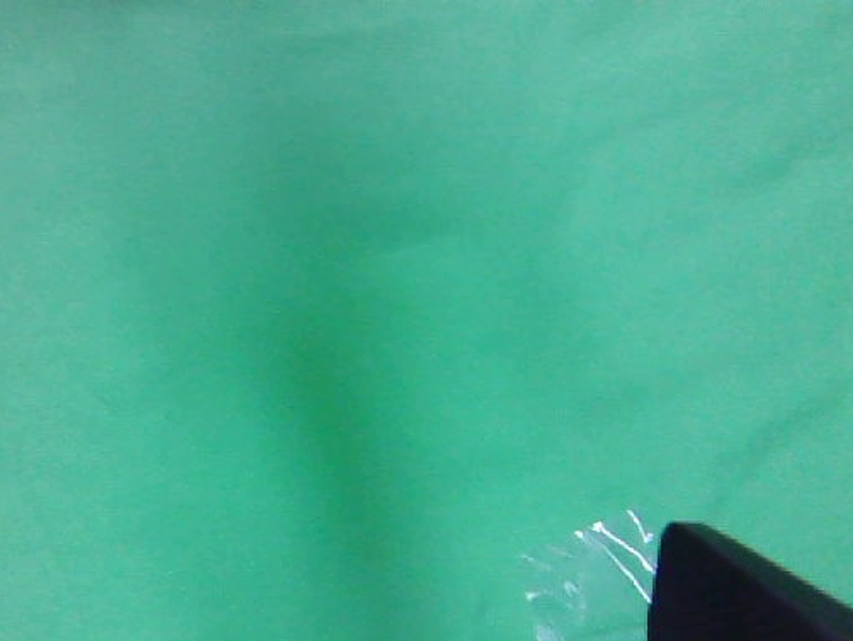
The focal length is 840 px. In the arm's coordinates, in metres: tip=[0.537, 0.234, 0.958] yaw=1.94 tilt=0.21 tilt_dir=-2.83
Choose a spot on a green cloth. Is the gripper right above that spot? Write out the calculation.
Green cloth: at (265, 318)
Going straight down, the gripper lands at: (300, 364)
Gap right in the image ≈ -0.014 m
Gap up in the image ≈ 0.018 m
Image right, in the arm's axes = (cos(yaw), sin(yaw)) = (cos(1.94), sin(1.94)) = (-0.361, 0.933)
Image up, in the arm's axes = (-sin(yaw), cos(yaw)) = (-0.933, -0.361)
Move = gap right × image right + gap up × image up = -0.014 × (-0.361, 0.933) + 0.018 × (-0.933, -0.361) = (-0.012, -0.020) m
Target = tip + move = (0.537, 0.234) + (-0.012, -0.020) = (0.525, 0.214) m
Length of the move = √((-0.012)² + (-0.020)²) = 0.023 m
Lined up (within 0.02 m)? 0.023 ≥ 0.02, so no
